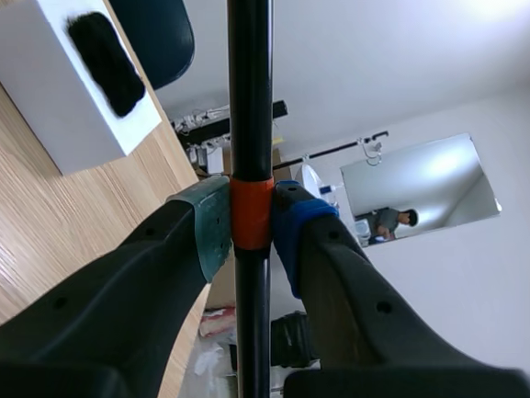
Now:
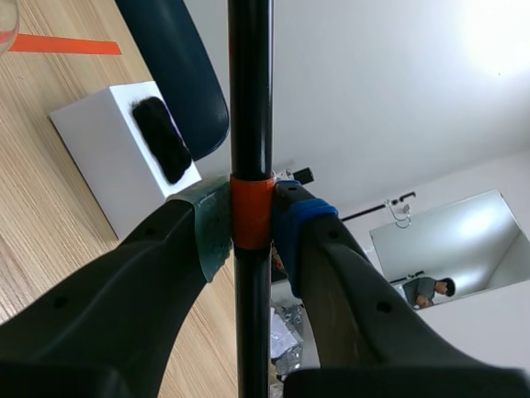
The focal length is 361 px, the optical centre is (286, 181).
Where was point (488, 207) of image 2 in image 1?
[456, 149]
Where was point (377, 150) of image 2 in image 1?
[354, 85]
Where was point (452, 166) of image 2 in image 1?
[427, 106]
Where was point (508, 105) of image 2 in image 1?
[490, 45]
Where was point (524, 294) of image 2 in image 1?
[479, 232]
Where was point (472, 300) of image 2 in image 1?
[431, 235]
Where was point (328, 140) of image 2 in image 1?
[304, 71]
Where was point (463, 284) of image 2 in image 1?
[425, 219]
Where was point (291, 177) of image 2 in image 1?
hidden
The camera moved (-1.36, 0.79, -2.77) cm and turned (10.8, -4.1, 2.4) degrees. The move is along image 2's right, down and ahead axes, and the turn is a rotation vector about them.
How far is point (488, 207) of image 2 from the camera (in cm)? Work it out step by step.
Same point in image 1: (456, 149)
Lens distortion: small
Without the rotation = (456, 149) rotated by (-10.8, 4.1, -2.4) degrees = (488, 209)
Shift in y = 209 − 207 = 2 px, too small to triangulate
Depth ≈ 248.5 cm
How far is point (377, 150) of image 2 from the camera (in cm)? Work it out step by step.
Same point in image 1: (354, 85)
Lens distortion: small
Without the rotation = (354, 85) rotated by (-10.8, 4.1, -2.4) degrees = (376, 151)
Shift in x = 376 − 377 = -1 px, too small to triangulate
Depth ≈ 217.3 cm
